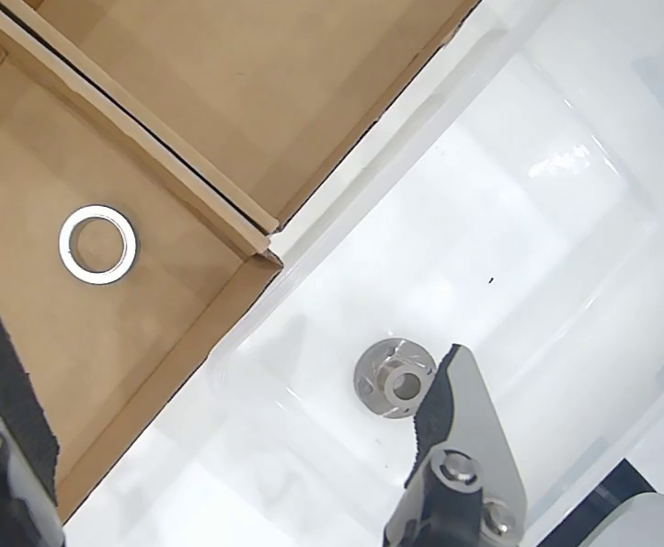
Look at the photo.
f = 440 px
What's the z-distance of the silver flanged hub located at (392, 381) from the camera? Roughly is fine.
30 centimeters

What's the z-distance of the surface at (448, 468) from the camera? Roughly is fine.
9 centimeters

What's the z-distance of the surface at (182, 180) from the camera? Roughly is fine.
22 centimeters

What's the z-distance of the surface at (543, 51) from the camera? Roughly is fine.
34 centimeters

